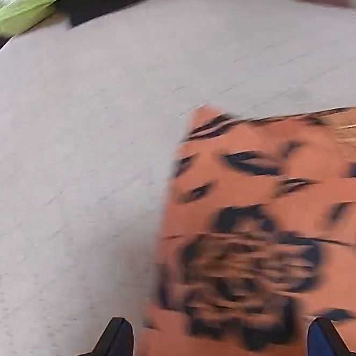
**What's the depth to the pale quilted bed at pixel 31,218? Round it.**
0.20 metres

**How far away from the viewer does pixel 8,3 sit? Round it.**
0.43 metres

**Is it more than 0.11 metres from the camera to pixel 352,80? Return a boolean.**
True

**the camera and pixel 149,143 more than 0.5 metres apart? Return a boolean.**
False

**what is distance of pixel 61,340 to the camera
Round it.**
0.14 metres

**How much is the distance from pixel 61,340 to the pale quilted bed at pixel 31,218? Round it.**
0.09 metres

